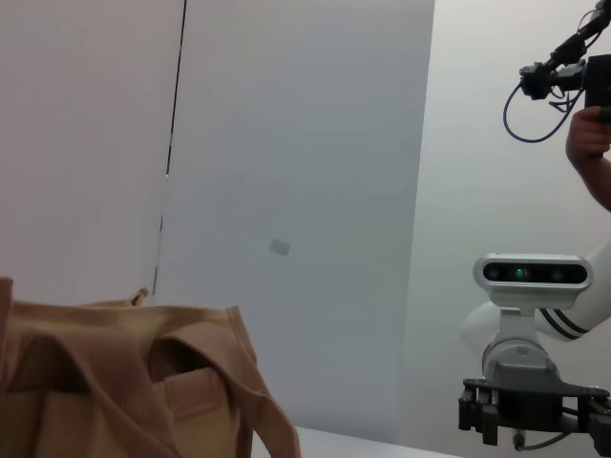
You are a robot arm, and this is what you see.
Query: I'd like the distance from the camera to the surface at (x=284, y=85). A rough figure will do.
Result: The camera is 85 centimeters from the surface at (x=284, y=85).
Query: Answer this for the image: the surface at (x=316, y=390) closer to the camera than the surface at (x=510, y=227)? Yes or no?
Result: Yes
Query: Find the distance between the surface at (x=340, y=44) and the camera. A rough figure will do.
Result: About 84 centimeters from the camera.
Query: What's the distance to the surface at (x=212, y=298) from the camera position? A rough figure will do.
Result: 86 centimeters or so.
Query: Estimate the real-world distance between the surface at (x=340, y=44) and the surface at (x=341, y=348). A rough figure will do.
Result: Looks like 44 centimeters.
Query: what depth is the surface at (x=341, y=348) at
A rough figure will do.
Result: 83 centimeters, roughly.
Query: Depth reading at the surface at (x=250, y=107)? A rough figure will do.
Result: Somewhere near 86 centimeters.
